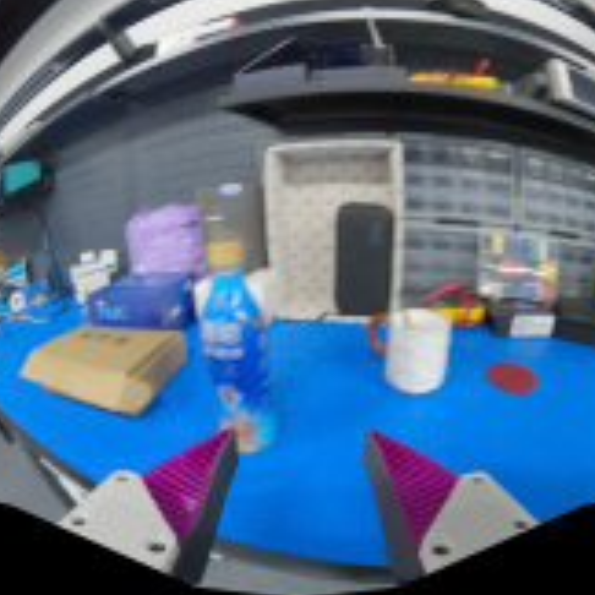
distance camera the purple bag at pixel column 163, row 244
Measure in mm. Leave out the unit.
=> 719
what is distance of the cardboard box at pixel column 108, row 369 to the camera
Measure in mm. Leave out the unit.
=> 320
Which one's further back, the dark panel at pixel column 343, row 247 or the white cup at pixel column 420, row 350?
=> dark panel
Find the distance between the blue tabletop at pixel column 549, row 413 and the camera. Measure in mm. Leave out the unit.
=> 265
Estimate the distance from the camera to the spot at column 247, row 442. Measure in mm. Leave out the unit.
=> 271
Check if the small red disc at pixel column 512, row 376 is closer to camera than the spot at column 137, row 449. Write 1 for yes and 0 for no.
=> 0
